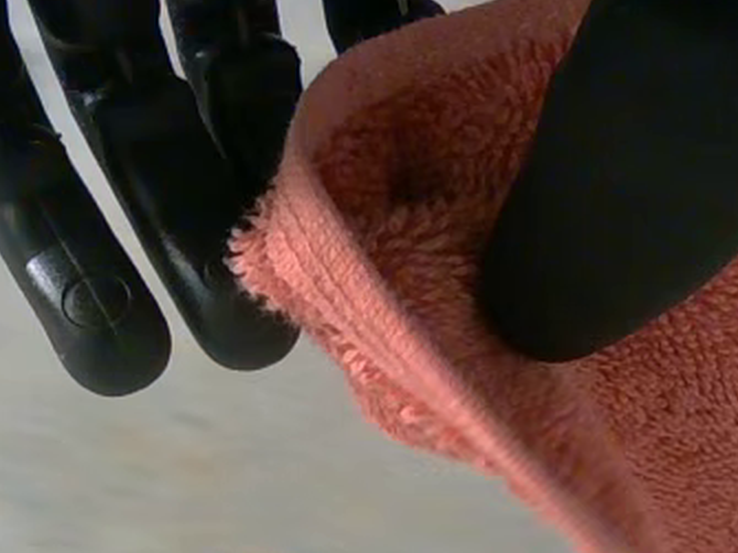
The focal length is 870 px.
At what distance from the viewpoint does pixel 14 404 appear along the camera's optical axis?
2.465 ft

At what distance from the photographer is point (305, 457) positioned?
635mm

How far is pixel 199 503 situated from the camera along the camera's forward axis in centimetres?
66.2

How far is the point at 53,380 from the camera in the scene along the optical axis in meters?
0.735

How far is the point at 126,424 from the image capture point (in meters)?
0.703

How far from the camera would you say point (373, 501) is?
60.8cm

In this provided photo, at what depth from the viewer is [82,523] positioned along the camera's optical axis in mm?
700

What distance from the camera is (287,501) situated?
2.078ft

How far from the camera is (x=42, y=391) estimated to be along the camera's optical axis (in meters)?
0.743

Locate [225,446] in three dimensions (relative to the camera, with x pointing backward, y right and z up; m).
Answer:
(-0.664, -0.112, -0.133)
